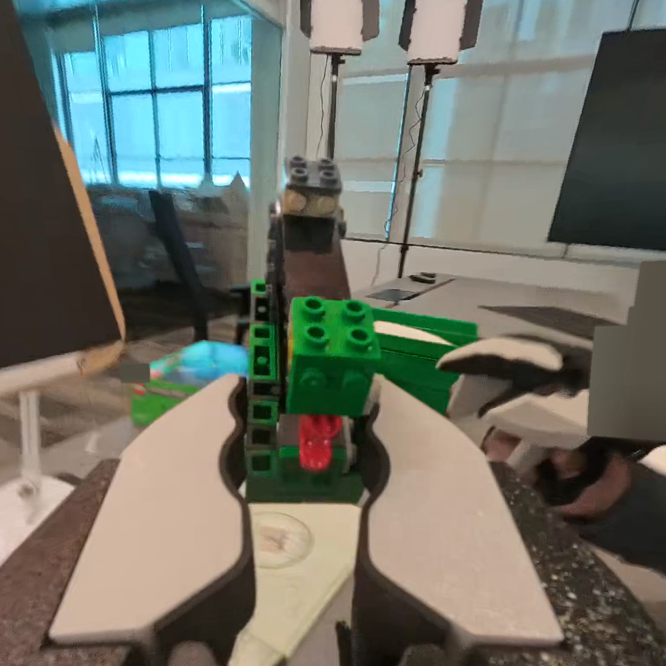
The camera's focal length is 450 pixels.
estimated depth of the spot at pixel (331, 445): 0.10 m.
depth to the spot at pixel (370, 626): 0.07 m.
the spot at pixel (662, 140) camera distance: 2.53 m.
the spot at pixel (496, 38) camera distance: 4.03 m.
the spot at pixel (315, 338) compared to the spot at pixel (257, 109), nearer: The spot at pixel (315, 338).
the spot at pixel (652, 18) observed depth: 3.65 m.
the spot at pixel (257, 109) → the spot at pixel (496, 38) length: 2.04 m.
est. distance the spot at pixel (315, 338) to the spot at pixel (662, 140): 3.06 m.
